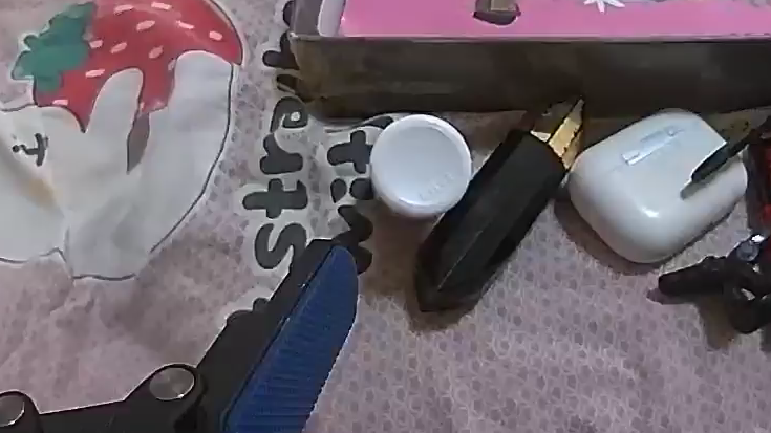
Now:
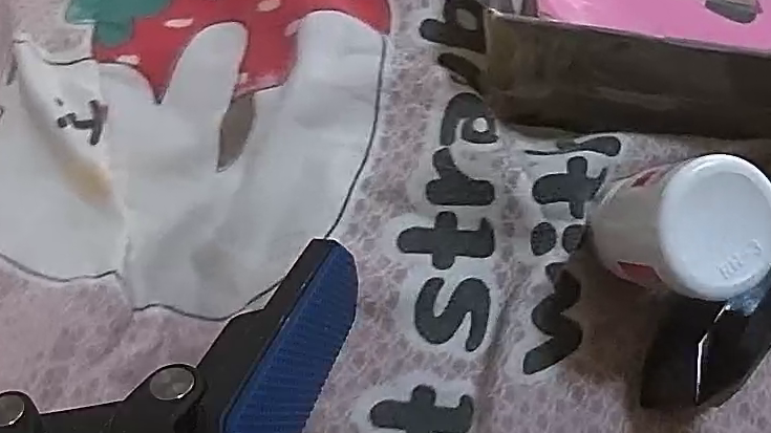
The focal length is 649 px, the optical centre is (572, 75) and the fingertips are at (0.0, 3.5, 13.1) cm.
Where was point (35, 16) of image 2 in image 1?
out of view
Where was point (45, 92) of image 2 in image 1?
[3, 130]
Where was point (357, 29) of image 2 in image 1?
[215, 62]
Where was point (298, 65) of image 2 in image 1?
[175, 90]
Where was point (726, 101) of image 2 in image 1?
[490, 83]
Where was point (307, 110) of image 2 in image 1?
[182, 120]
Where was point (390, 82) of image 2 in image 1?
[236, 94]
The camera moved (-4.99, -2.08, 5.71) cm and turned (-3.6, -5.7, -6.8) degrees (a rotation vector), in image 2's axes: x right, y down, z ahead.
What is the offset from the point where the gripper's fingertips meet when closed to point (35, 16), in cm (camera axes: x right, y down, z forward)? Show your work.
Match in image 1: out of view, so can't triangulate
Estimated depth ≈ 15.7 cm
Right of the camera ≈ -17.5 cm
Down from the camera ≈ -1.9 cm
Offset = (right, down, depth) − fingertips = (-17.5, -1.9, 15.7) − (0.0, 3.5, 13.1) = (-17.5, -5.4, 2.6) cm
Is that point where the fingertips would close? no
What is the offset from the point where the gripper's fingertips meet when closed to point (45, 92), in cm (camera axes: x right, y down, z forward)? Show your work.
Match in image 1: (3, 130)
Lens distortion: too large to triangulate
Estimated depth ≈ 14.1 cm
Right of the camera ≈ -15.2 cm
Down from the camera ≈ 0.5 cm
Offset = (right, down, depth) − fingertips = (-15.2, 0.5, 14.1) − (0.0, 3.5, 13.1) = (-15.2, -3.0, 1.0) cm
Is that point where the fingertips would close? no
